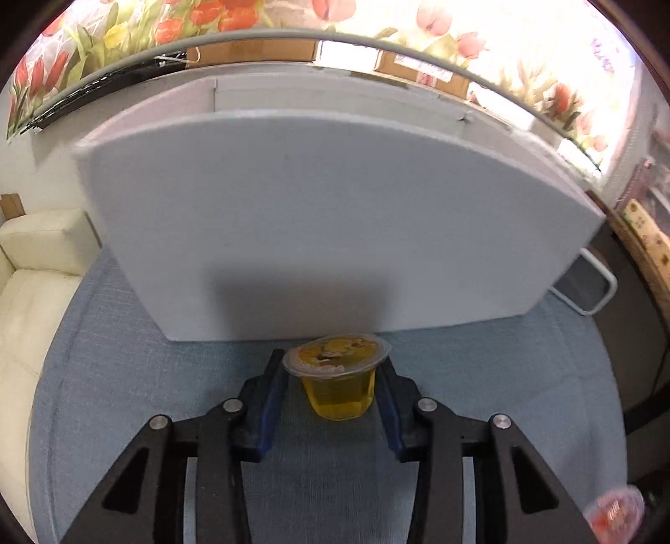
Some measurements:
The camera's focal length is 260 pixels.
### Could you estimate how far pixel [540, 315] is from the camera (centimetres)?
19.1cm

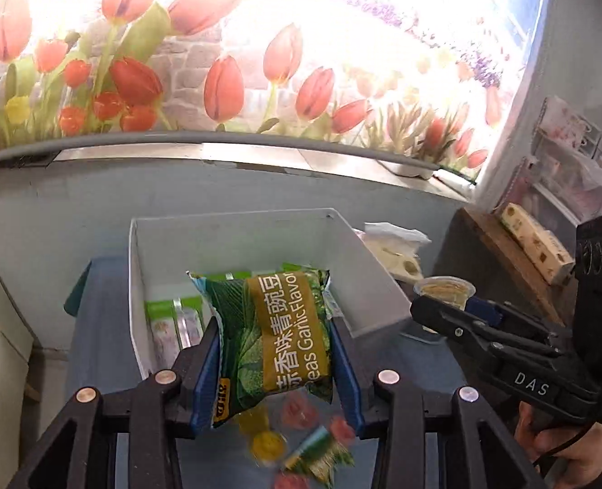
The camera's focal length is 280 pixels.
### Could you estimate how far pixel [252, 131] is from the camera (centimetres)?
40.9cm

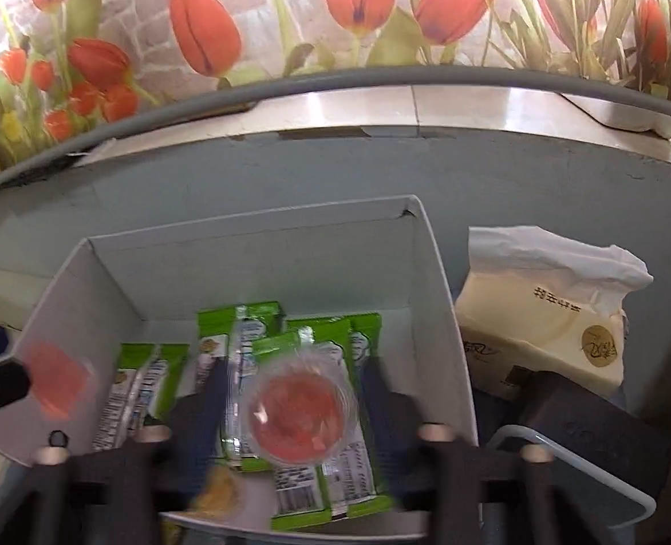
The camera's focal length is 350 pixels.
### Could you estimate how far pixel [109, 346] is from the camera (centimetres)?
28.0cm

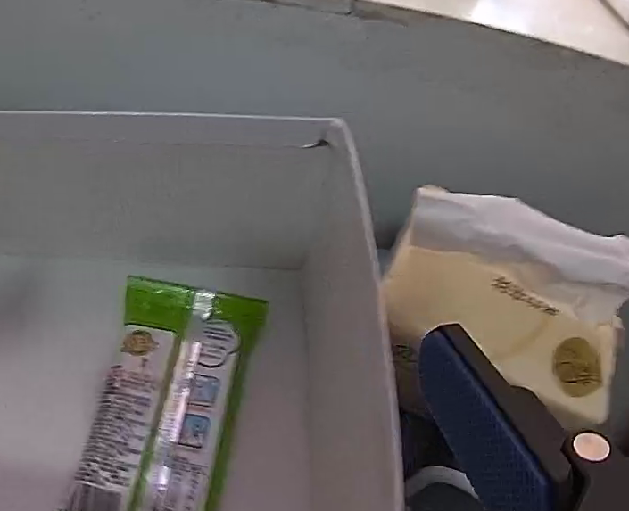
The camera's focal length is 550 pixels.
### Could you estimate how far pixel [542, 253] is from the camera (centimetres)?
20.8cm

